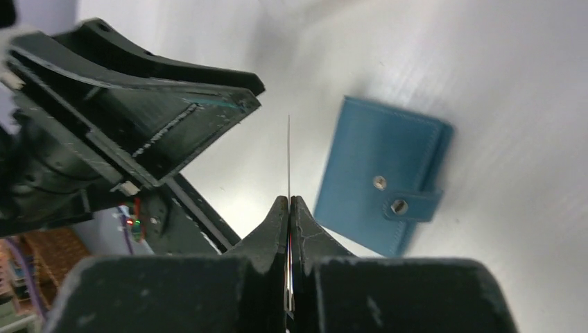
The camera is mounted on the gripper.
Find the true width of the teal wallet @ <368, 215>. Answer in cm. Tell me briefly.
8.5 cm, roughly.
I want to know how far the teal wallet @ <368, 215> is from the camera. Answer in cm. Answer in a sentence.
I'd estimate 22.5 cm.
